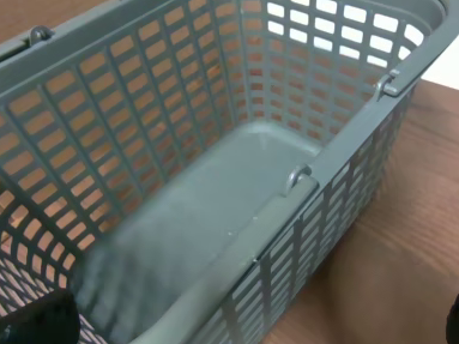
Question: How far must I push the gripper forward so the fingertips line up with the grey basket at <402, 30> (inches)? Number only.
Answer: 13.1

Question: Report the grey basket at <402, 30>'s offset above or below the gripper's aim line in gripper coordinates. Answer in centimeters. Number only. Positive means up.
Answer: 3.2

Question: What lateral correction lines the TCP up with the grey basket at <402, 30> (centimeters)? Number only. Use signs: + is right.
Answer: 13.8

